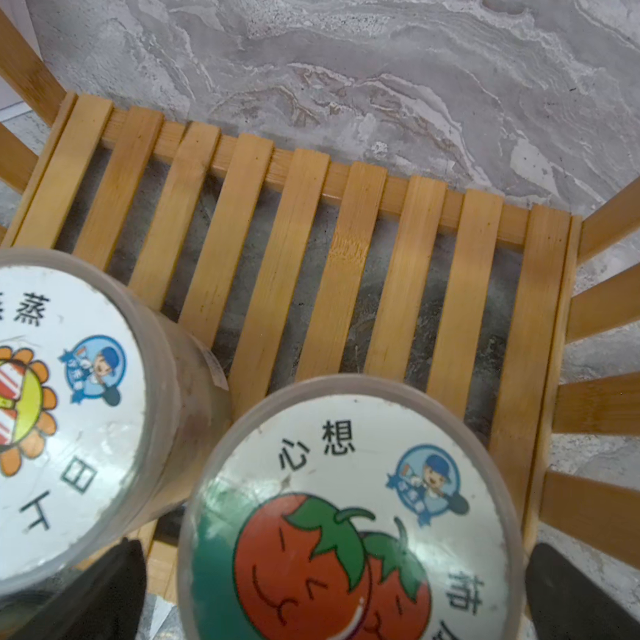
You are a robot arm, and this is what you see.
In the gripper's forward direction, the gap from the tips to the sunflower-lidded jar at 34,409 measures 0.023 m.
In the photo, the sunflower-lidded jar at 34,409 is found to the left of the gripper.
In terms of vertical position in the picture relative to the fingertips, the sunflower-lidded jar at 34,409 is further up.
